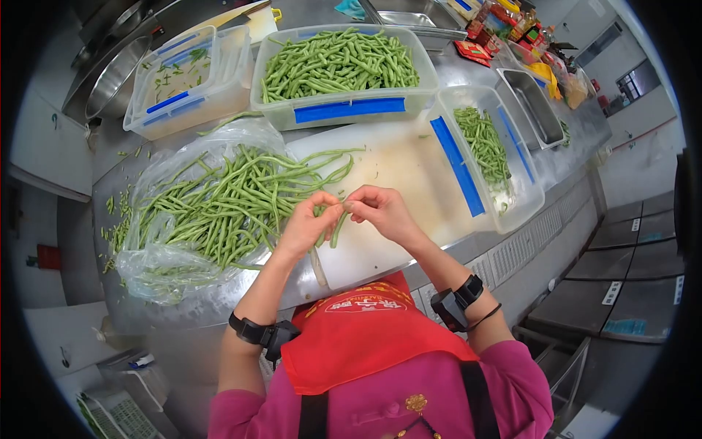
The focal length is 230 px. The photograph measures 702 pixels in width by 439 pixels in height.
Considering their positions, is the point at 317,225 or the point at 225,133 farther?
the point at 225,133

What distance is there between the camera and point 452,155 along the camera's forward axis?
45.5 centimetres

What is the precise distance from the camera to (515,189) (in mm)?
533

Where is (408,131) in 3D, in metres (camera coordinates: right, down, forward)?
(0.148, -0.191, 0.536)

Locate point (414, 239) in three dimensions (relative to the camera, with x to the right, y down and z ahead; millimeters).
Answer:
(93, 47, 312)

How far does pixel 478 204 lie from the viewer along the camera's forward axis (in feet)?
1.408

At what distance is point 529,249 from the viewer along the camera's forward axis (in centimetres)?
142.6

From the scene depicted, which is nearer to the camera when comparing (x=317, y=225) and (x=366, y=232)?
(x=317, y=225)

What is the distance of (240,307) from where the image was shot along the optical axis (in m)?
0.294

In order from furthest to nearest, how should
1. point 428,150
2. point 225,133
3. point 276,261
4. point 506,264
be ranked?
point 506,264 → point 428,150 → point 225,133 → point 276,261

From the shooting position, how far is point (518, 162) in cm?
49.6

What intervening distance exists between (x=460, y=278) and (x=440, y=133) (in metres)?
0.315

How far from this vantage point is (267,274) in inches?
11.72

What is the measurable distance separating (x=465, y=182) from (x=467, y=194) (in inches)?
1.07

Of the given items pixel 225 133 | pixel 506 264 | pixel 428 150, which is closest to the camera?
pixel 225 133

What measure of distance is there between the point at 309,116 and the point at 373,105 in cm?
13.7

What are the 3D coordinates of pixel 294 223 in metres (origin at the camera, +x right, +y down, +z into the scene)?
(-0.079, 0.024, 0.317)

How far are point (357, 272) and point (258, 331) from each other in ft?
0.804

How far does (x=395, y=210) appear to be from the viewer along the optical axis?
0.314 m

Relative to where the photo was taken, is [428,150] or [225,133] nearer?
[225,133]

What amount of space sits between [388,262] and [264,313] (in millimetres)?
291

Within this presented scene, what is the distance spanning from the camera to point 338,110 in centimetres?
44.1

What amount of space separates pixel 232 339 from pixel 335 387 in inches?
7.49
